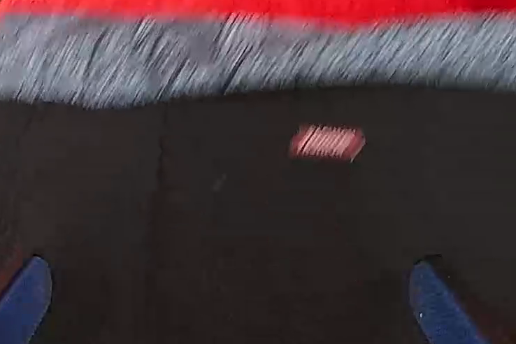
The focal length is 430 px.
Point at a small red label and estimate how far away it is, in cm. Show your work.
Pixel: (325, 142)
Opposite edges: (290, 140), (364, 145)
Span in the image = sqrt((364 - 290)^2 + (145 - 140)^2) = 74 px
Real span ≈ 2.8 cm
Depth = focal length * real span / span in the image = 430 * 2.8 / 74 = 16.3 cm
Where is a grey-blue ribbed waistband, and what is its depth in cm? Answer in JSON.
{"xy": [363, 56], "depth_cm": 15.3}
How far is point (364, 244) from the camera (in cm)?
14.1
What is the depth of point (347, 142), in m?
0.153
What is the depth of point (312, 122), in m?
0.157
